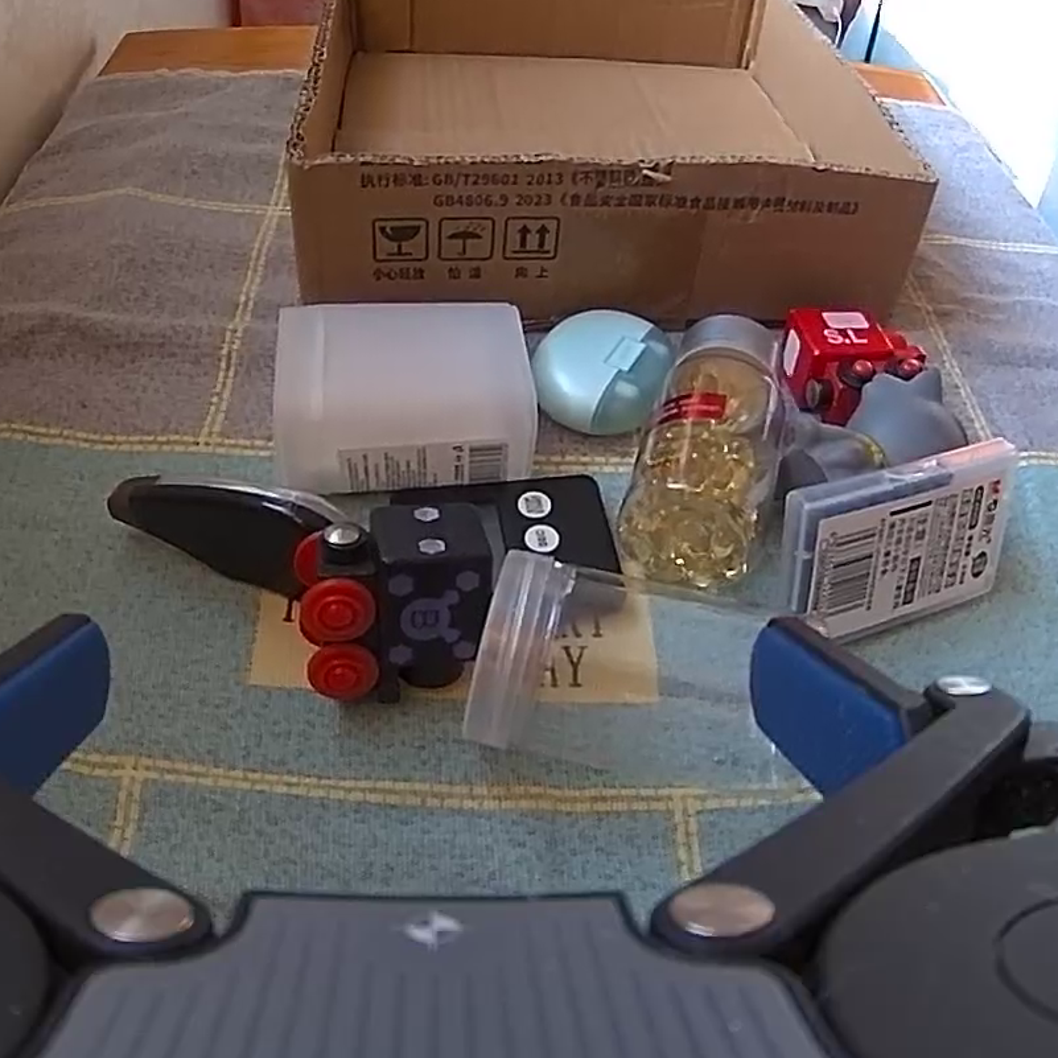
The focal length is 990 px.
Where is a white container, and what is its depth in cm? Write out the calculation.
Location: (387, 395)
Edge pixels: (275, 398), (535, 398)
Apparent span = 535 − 275 = 260 px
True span ≈ 8.1 cm
Distance from the camera = focal length × true span ÷ apparent span = 990 × 8.1 ÷ 260 = 30.8 cm
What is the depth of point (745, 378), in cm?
30.9
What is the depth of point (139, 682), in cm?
27.4
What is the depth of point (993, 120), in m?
1.025
